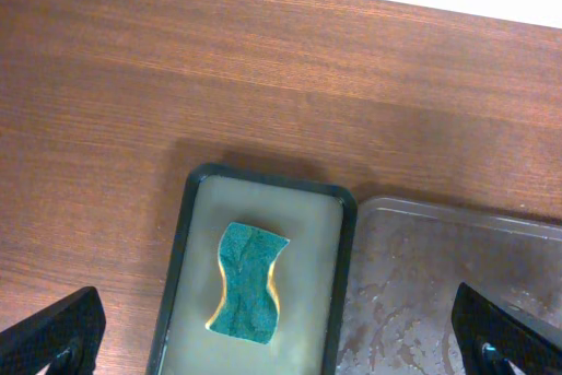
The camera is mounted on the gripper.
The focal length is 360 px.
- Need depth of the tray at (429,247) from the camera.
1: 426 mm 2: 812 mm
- 1: 426 mm
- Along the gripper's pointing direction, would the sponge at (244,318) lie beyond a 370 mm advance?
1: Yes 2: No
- 2: No
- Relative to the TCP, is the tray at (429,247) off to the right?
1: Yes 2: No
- 1: Yes
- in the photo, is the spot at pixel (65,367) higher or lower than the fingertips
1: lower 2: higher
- 1: lower
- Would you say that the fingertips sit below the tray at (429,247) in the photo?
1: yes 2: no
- 1: yes
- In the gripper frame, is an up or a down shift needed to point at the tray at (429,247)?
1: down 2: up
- 1: down
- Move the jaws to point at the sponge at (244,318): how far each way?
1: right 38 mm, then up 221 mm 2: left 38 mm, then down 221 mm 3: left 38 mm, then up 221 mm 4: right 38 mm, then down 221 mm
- 2: left 38 mm, then down 221 mm
